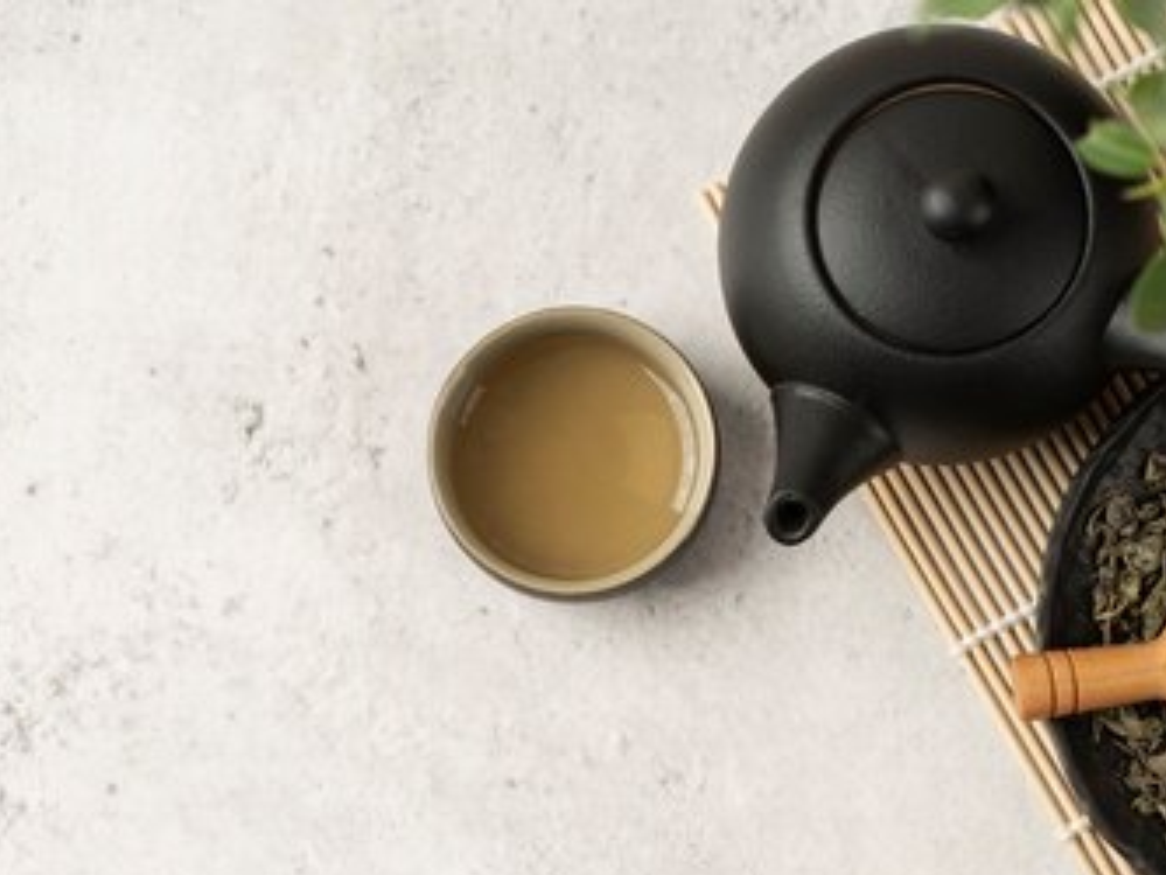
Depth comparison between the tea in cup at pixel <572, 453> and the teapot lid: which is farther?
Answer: The tea in cup.
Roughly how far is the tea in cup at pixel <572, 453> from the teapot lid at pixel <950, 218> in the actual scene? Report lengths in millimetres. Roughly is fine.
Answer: Approximately 148 millimetres.
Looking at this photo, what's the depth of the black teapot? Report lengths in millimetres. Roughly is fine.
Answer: Approximately 734 millimetres.
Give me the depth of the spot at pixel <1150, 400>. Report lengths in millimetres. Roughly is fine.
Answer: Approximately 774 millimetres.
